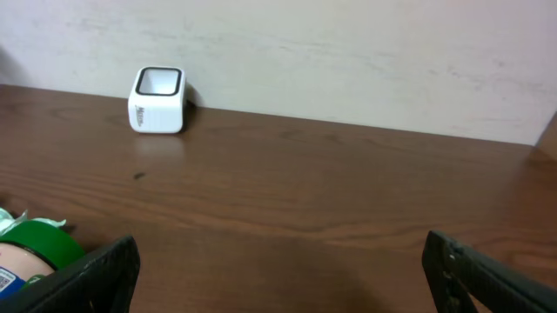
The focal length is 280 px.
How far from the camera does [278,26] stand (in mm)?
525

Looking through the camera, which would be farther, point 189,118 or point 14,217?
point 189,118

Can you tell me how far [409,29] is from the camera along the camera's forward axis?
1.680 ft

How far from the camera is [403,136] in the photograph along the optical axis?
0.586 m

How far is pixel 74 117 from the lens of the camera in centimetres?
51.2

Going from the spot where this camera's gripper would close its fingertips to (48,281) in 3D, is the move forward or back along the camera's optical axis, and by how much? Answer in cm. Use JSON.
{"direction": "back", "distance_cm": 3.1}

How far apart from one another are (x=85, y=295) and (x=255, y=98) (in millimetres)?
553

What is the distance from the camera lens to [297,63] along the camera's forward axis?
0.557 m

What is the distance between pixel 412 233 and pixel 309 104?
0.340 meters

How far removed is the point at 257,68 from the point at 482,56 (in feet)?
1.409

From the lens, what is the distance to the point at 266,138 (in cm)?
51.6

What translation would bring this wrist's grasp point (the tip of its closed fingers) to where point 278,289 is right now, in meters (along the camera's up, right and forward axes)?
(-0.091, 0.003, 0.170)

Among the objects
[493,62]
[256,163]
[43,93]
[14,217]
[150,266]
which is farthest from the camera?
[43,93]

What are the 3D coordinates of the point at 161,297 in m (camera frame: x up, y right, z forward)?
(-0.125, -0.101, 0.246)

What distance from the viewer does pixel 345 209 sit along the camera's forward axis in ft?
1.216

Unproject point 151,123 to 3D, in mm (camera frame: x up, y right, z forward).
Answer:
(54, -212, 480)

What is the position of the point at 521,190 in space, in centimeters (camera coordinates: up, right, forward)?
(-5.8, 39.8, 45.3)

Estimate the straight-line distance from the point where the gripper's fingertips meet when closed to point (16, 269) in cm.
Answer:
20.9

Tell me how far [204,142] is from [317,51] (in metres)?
0.276

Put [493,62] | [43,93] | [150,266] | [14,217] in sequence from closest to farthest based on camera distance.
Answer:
1. [150,266]
2. [14,217]
3. [493,62]
4. [43,93]

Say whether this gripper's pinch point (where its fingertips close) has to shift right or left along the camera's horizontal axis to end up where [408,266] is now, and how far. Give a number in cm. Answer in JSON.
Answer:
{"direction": "right", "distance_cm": 14.3}

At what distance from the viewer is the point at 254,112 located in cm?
61.5

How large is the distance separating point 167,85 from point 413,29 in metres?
0.457

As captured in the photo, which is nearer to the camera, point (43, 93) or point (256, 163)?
point (256, 163)

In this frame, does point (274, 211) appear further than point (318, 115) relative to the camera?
No

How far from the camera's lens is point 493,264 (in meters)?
0.069

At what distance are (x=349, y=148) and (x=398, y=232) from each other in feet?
0.664
